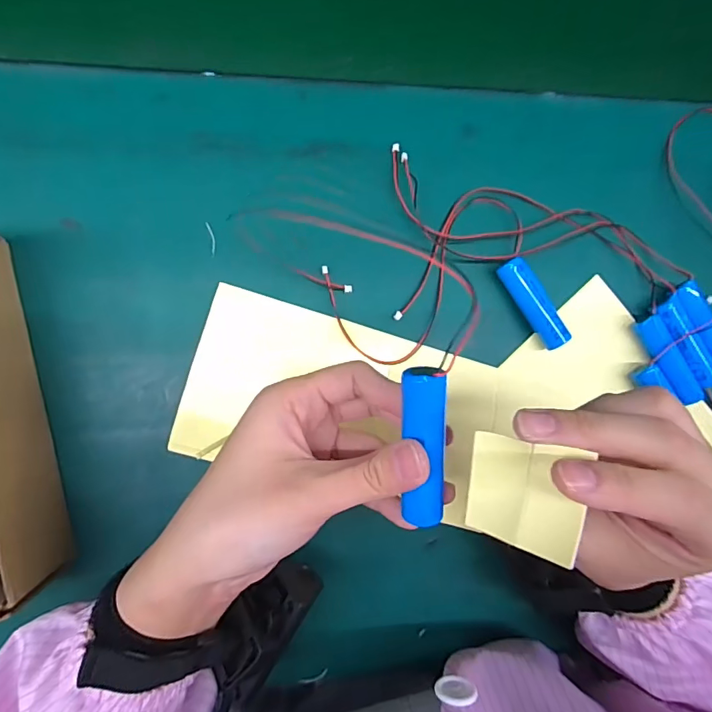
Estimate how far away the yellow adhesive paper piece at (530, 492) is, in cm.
16.9
